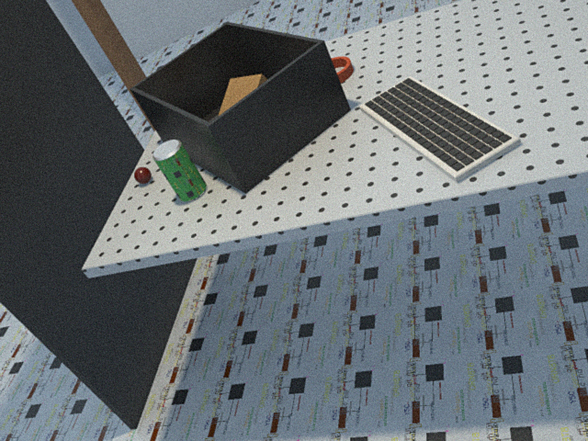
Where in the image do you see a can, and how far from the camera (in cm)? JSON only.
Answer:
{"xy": [179, 170], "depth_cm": 126.7}

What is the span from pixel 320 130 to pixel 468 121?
1.051ft

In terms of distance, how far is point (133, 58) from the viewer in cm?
289.6

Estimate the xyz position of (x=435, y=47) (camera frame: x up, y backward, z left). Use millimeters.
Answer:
(392, -1404, -319)

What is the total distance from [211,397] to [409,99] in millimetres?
970

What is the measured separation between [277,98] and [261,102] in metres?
0.036

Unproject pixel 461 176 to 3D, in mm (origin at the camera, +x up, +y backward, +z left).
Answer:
(73, -1035, -279)

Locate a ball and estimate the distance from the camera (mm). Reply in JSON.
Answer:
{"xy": [142, 175], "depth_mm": 1426}

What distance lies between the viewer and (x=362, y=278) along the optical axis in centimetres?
181.4

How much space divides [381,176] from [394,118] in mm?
159

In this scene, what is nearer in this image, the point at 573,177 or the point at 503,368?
the point at 573,177

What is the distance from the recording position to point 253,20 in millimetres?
3732

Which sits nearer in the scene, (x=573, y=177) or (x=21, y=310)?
(x=573, y=177)

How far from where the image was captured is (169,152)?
1.248m

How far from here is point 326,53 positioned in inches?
49.45

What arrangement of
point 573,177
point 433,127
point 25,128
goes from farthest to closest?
1. point 25,128
2. point 433,127
3. point 573,177

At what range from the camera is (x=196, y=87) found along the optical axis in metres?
1.545

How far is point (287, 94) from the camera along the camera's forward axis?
48.60 inches

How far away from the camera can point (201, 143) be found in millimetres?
1274
